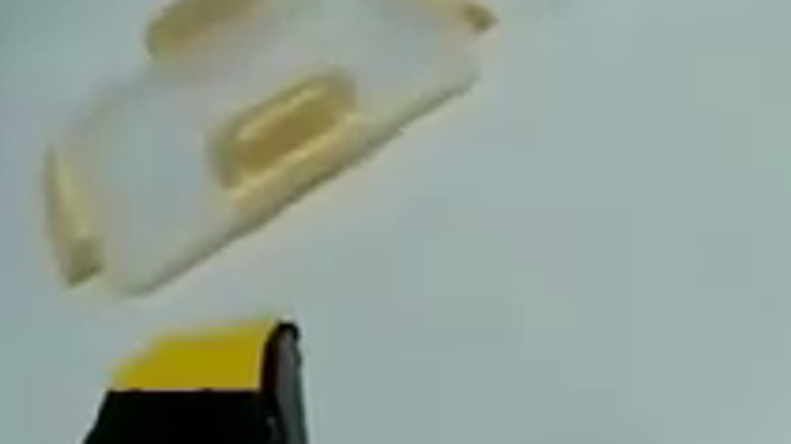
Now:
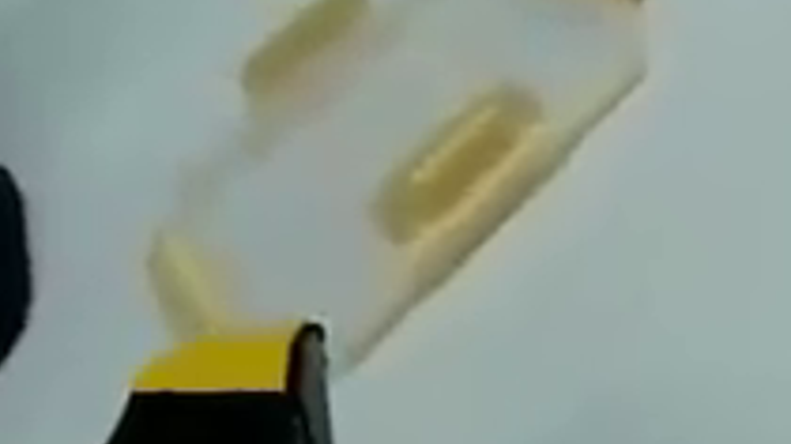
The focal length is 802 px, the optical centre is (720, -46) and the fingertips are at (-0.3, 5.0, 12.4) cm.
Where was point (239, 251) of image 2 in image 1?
[112, 175]
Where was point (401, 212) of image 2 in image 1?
[230, 161]
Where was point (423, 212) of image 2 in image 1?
[248, 165]
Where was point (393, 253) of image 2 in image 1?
[220, 194]
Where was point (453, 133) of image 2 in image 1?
[280, 103]
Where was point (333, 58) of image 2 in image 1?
[225, 34]
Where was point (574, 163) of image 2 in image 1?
[387, 151]
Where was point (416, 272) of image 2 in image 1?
[236, 213]
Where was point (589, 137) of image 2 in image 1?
[404, 132]
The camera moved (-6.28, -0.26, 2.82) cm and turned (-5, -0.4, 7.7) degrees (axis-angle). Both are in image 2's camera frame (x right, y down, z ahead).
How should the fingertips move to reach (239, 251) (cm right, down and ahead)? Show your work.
Match in image 1: (112, 175)
Lens distortion: too large to triangulate
Depth ≈ 22.1 cm
Right of the camera ≈ -16.2 cm
Down from the camera ≈ 10.0 cm
Offset = (right, down, depth) − fingertips = (-16.2, 10.0, 22.1) − (-0.3, 5.0, 12.4) = (-15.9, 5.0, 9.7) cm
Would the fingertips close on that exact spot? no
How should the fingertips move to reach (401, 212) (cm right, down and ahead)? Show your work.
Match in image 1: (230, 161)
Lens distortion: too large to triangulate
Depth ≈ 19.9 cm
Right of the camera ≈ -8.8 cm
Down from the camera ≈ 7.1 cm
Offset = (right, down, depth) − fingertips = (-8.8, 7.1, 19.9) − (-0.3, 5.0, 12.4) = (-8.5, 2.1, 7.5) cm
Would the fingertips close on that exact spot? no
